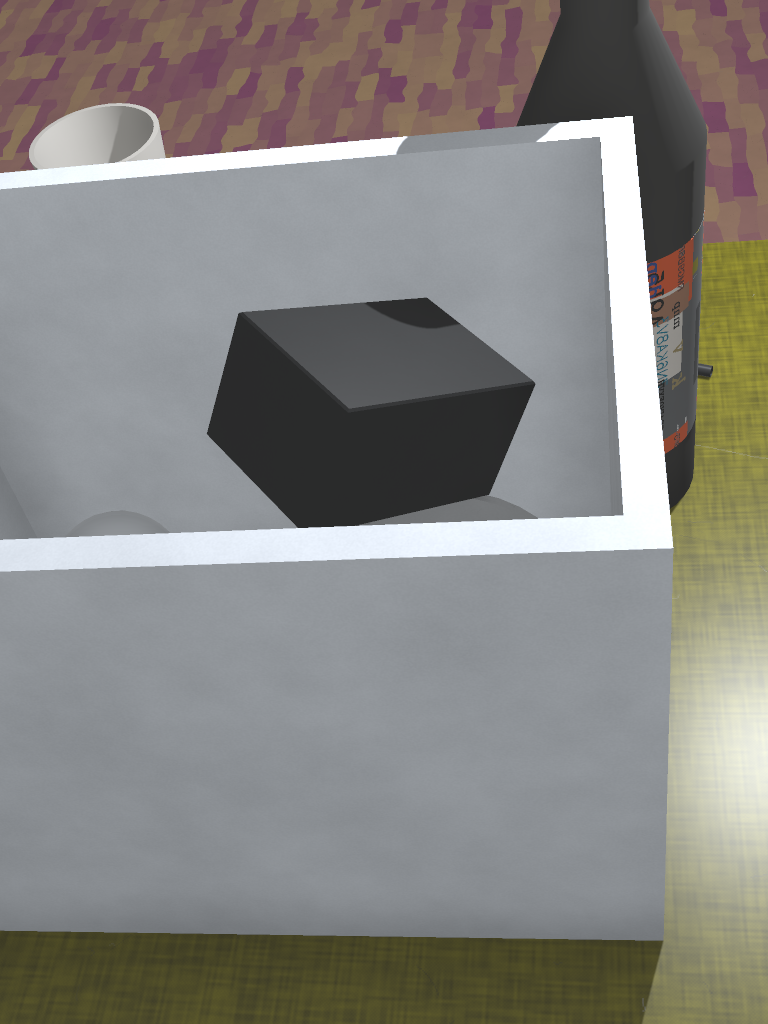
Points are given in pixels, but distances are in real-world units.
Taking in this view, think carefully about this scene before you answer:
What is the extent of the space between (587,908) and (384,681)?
151 millimetres

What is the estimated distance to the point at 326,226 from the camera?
1.552ft

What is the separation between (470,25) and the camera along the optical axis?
2772 millimetres

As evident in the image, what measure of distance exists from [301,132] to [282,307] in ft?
7.155

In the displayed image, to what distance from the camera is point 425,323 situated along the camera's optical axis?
44.6 centimetres

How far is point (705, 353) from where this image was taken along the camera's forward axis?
68.0cm

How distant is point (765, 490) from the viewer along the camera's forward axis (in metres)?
0.608

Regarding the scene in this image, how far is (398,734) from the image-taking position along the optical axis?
37.9 cm

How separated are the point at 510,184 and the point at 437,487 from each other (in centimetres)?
11.4

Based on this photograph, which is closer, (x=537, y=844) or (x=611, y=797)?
(x=611, y=797)

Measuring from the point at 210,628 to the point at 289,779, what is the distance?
7.9 centimetres

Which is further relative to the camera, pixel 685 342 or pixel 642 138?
pixel 685 342

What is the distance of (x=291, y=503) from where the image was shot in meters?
0.407

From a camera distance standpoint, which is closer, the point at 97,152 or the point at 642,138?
the point at 642,138

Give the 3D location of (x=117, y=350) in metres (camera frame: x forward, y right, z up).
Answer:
(0.527, -0.111, 0.067)

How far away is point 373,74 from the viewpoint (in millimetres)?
2688

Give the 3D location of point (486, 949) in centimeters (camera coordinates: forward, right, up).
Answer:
(47.4, 3.8, -16.4)
